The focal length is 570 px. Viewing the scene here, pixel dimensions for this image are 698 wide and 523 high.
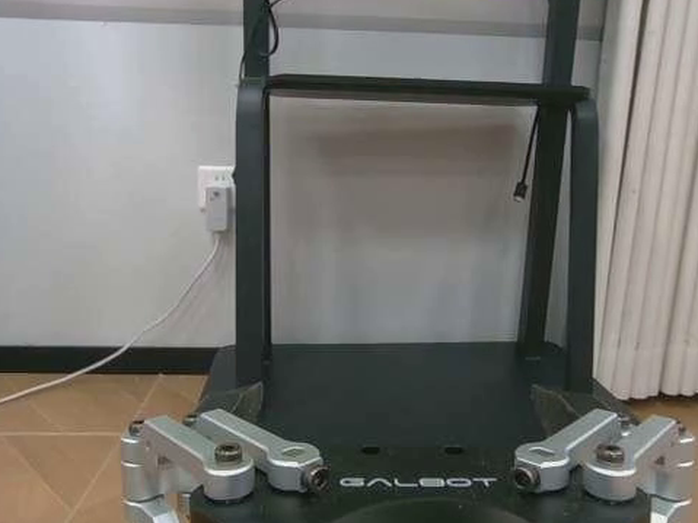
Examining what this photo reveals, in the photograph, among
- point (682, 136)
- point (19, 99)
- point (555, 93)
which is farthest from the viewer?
point (19, 99)

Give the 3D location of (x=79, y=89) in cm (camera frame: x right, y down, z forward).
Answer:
(-49.2, -31.5, 105.8)

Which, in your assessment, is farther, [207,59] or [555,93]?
[207,59]

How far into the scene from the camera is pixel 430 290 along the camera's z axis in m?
1.174

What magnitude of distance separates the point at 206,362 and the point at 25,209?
45.5 centimetres

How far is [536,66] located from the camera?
1.073 metres

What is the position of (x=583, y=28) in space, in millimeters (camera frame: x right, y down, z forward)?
(443, -440, 1056)

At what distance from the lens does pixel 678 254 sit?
102.1 centimetres

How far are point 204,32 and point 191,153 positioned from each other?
219 mm

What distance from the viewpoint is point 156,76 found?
1.056 metres

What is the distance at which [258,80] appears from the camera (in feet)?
2.778

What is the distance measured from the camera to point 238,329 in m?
0.855

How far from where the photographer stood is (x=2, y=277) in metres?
1.142

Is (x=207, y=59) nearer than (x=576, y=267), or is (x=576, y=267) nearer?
(x=576, y=267)

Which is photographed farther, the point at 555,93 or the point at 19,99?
the point at 19,99

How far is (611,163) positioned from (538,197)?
136mm

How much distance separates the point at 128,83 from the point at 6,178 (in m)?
0.299

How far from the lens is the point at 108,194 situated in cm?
110.7

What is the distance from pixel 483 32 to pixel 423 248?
425 mm

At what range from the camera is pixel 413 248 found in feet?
3.776

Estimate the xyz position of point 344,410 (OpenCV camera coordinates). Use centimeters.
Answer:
(-0.6, 23.5, 89.7)

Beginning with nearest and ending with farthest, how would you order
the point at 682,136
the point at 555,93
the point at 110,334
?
1. the point at 555,93
2. the point at 682,136
3. the point at 110,334

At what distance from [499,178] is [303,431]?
2.041 ft
